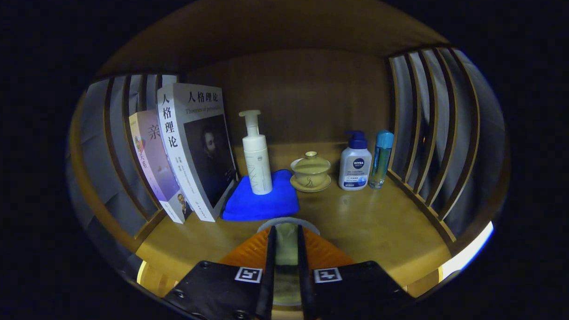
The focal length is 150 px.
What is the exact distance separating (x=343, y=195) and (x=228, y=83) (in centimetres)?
38.4

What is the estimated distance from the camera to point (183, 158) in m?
0.18

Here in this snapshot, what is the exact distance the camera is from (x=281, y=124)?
339 millimetres

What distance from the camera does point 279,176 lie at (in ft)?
1.15

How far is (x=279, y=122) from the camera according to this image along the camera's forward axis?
1.108 ft

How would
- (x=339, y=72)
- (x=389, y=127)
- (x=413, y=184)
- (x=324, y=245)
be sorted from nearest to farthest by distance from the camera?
(x=324, y=245) < (x=413, y=184) < (x=339, y=72) < (x=389, y=127)

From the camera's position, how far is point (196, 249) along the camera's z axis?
16.9cm

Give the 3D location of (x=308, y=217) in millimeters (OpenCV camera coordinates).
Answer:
(40, 110, 238)

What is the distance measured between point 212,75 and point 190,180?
291 mm

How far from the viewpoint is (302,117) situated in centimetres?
32.9

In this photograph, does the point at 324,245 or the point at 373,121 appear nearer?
the point at 324,245

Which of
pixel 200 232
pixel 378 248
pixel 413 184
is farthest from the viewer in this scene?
pixel 413 184

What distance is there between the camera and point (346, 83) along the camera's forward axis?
287 mm

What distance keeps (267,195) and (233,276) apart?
0.23 metres

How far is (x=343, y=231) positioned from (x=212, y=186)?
0.774ft

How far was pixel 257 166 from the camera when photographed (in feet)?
0.89

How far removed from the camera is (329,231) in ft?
0.66

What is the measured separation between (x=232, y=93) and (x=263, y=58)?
0.12 meters

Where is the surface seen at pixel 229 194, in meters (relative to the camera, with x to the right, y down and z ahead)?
(-0.116, 0.082, 0.300)

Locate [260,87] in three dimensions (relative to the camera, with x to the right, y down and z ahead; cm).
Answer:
(-5.4, -18.6, 30.6)

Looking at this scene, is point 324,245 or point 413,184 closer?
point 324,245

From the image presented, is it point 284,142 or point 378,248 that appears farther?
point 284,142

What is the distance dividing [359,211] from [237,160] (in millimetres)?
309
